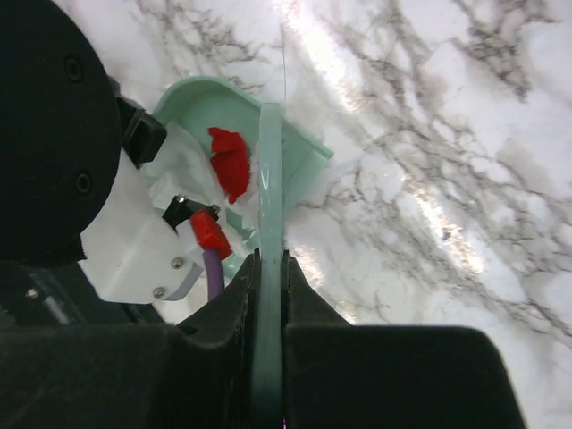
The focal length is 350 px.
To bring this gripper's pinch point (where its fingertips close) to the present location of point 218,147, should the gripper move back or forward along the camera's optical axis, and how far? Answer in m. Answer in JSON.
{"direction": "forward", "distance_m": 0.132}

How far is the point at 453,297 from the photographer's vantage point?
0.30m

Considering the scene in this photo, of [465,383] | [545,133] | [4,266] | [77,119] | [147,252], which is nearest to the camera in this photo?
[465,383]

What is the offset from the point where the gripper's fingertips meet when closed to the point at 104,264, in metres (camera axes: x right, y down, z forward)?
(-0.075, 0.002, 0.004)

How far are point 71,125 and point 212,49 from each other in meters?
0.25

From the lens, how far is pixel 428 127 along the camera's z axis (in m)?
0.28

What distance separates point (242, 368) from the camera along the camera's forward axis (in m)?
0.06

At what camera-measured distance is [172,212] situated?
16.1 cm

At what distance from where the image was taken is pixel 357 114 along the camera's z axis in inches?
11.33

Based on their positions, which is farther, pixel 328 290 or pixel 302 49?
pixel 328 290

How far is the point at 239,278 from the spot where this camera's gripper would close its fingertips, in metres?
0.04

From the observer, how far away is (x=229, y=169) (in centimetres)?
29.0

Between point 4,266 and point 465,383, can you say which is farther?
point 4,266

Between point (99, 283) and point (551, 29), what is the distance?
337mm

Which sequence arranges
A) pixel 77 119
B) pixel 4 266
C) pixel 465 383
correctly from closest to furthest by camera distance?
1. pixel 465 383
2. pixel 77 119
3. pixel 4 266

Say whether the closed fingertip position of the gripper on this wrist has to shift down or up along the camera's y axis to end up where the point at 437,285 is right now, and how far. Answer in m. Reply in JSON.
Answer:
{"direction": "down", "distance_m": 0.041}

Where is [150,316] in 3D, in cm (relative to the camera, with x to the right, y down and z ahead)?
(-14.4, 10.5, 36.4)

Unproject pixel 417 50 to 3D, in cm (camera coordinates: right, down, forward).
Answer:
(10.1, -12.9, 27.0)

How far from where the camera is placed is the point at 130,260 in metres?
0.15

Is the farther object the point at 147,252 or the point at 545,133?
the point at 545,133

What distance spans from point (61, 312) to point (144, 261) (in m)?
0.30

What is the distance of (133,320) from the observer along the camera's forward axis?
371 mm

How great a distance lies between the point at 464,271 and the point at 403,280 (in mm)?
51

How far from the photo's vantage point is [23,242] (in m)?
0.07

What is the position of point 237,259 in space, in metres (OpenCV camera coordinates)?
(-0.045, 0.038, 0.310)

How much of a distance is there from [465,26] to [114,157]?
276 mm
